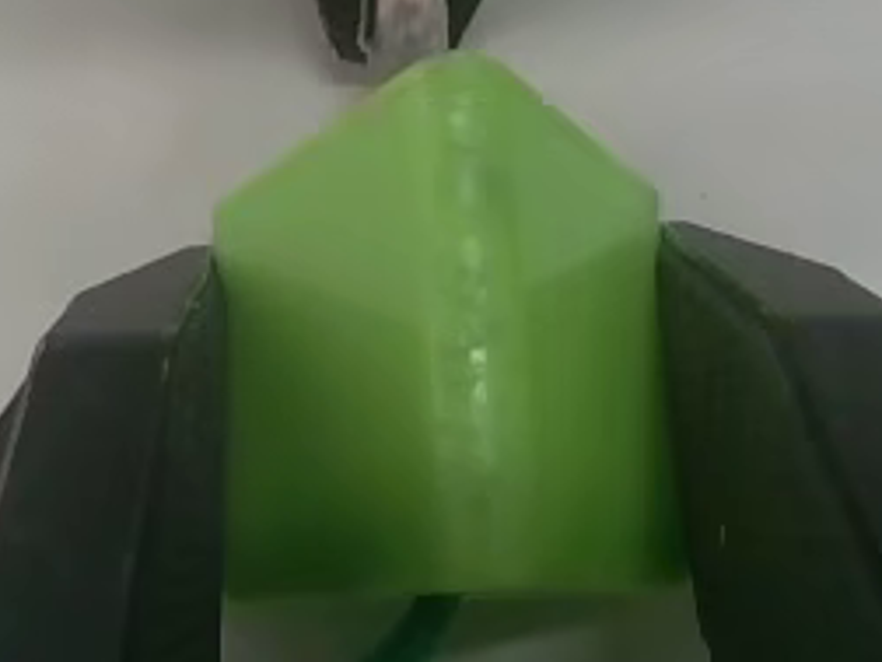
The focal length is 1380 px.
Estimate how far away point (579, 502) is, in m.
0.080
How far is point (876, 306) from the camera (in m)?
0.078
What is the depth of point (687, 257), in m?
0.090
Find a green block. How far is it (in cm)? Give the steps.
Location: (439, 267)
Endpoints: (433, 62), (455, 590)
Apparent size = √((455 - 433)² + (590 - 62)²) = 528 px
Physical size ≈ 3.2 cm
Distance = focal length · physical size / apparent size = 1380 · 3.2 / 528 = 8.4 cm
